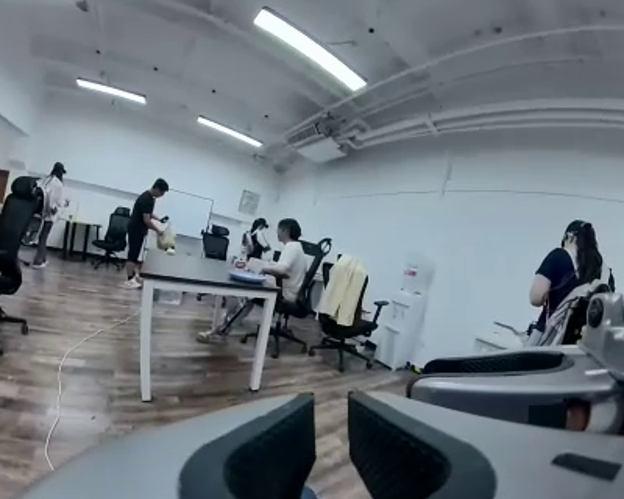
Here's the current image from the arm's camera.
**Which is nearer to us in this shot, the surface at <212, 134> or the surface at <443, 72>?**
In the depth comparison of the surface at <212, 134> and the surface at <443, 72>, the closer one is the surface at <443, 72>.

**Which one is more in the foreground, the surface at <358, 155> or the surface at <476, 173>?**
In this photo, of the surface at <358, 155> and the surface at <476, 173>, the one closer to the camera is the surface at <476, 173>.

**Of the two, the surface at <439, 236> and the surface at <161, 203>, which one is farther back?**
Of the pair the surface at <439, 236> and the surface at <161, 203>, the one farther out is the surface at <161, 203>.

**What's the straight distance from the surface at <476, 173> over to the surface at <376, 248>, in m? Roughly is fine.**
A straight line from the surface at <476, 173> to the surface at <376, 248> would be 1.5 metres long.

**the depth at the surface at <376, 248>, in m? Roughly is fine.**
The surface at <376, 248> appears at a camera distance of 3.1 metres.

